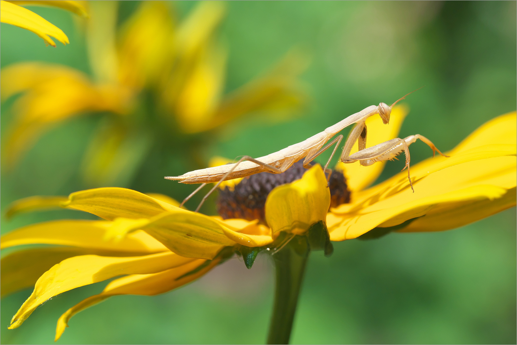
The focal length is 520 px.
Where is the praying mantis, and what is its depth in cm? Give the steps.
Pixel: (313, 152)
Endpoints: (168, 179), (425, 137)
Apparent span = √((425 − 168)² + (179 − 137)²) = 260 px
Real span ≈ 4.0 cm
Distance from the camera = focal length × real span ÷ apparent span = 520 × 4.0 ÷ 260 = 8.0 cm
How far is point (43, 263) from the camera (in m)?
0.068
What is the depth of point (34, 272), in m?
0.067
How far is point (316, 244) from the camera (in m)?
0.063
